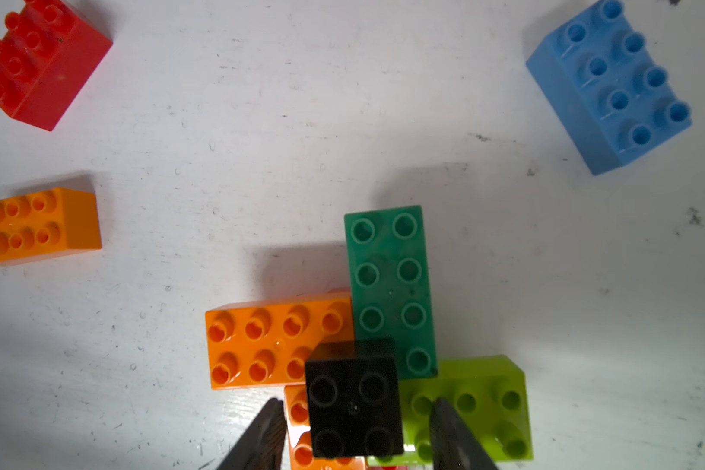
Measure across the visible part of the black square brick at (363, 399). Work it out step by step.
Physical size ≈ 3.0 cm
Endpoints: (308, 405), (398, 396)
Size in the image = √((398 − 308)² + (405 − 396)²) = 90 px
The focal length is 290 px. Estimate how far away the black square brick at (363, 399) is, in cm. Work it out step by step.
Depth = focal length × physical size / size in the image = 290 × 3.0 / 90 = 9.7 cm
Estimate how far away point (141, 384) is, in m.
0.169
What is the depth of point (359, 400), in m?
0.096
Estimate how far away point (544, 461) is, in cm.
14.6
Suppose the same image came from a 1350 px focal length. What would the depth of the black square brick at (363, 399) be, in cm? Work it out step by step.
Depth = focal length × physical size / size in the image = 1350 × 3.0 / 90 = 45.0 cm
